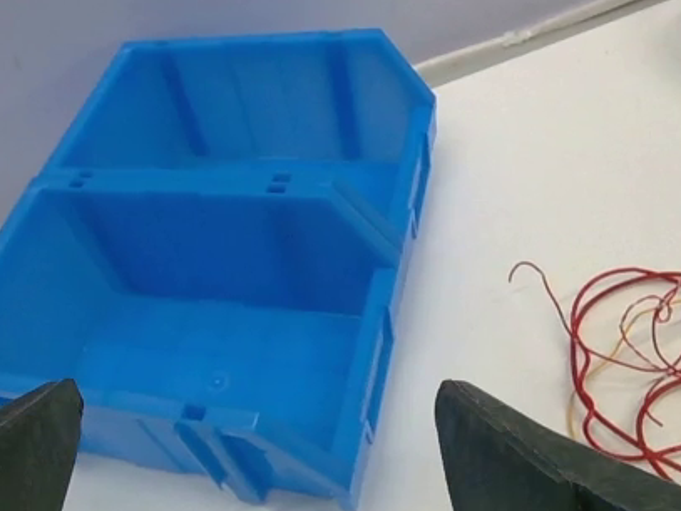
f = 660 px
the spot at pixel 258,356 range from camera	43.1 cm
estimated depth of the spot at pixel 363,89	49.1 cm
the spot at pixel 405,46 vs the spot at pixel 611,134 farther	The spot at pixel 405,46
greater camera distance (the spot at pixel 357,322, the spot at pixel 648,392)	The spot at pixel 357,322
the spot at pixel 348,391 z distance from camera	34.9 cm
